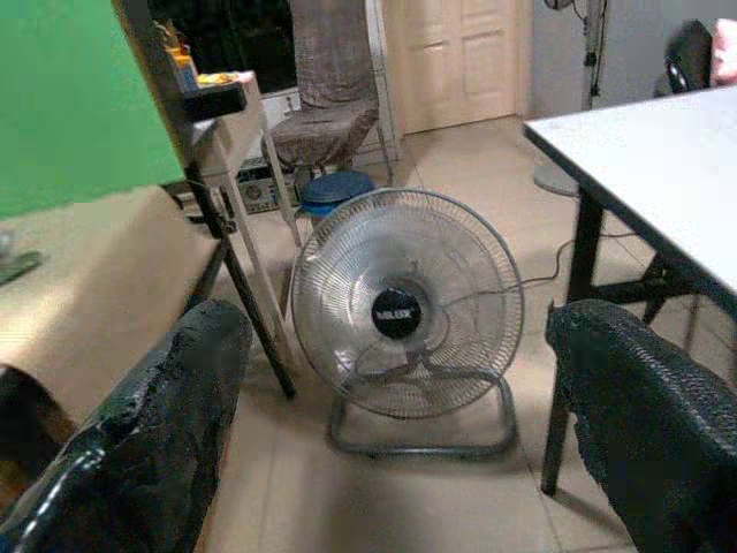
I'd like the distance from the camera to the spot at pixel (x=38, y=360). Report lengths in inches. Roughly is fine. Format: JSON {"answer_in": 13}
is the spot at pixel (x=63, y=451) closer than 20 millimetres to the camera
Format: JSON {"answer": false}
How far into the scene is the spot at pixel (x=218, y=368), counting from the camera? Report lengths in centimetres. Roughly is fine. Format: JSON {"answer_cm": 8}
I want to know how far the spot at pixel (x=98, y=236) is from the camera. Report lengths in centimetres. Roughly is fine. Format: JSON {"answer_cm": 48}
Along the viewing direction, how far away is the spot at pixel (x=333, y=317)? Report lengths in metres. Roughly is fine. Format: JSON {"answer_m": 0.86}
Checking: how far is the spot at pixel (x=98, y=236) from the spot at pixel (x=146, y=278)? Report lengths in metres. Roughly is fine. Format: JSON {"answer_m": 0.06}
